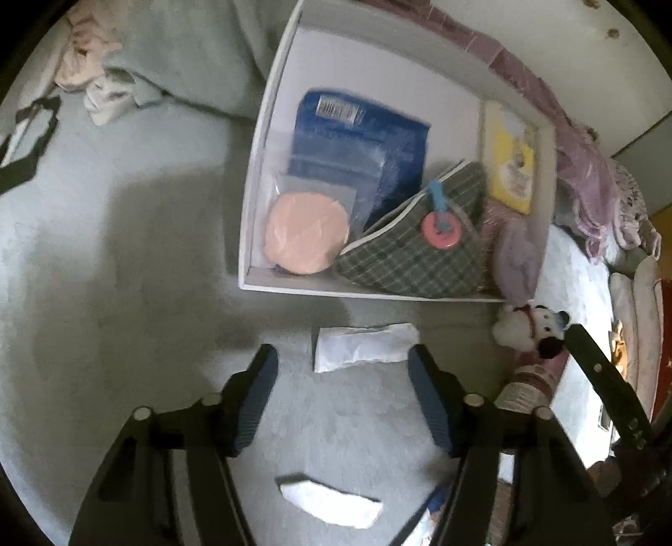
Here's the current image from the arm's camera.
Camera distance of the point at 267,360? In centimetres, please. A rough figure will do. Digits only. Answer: 11
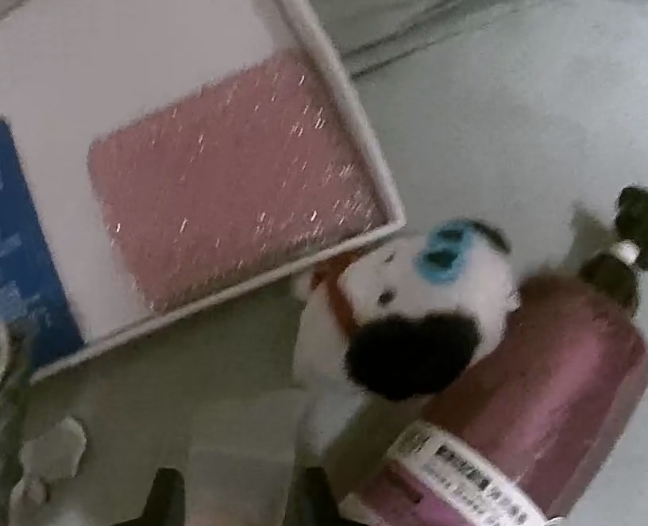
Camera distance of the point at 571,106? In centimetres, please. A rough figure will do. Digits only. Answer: 21
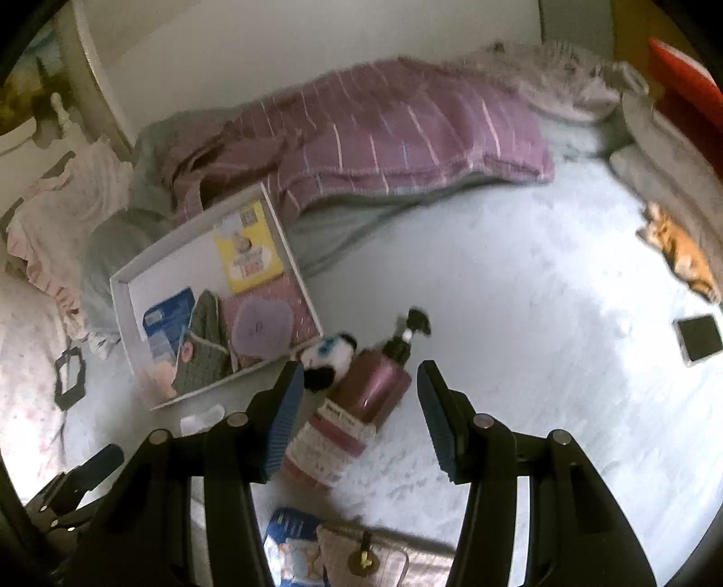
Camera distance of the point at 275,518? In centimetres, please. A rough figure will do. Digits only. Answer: 20
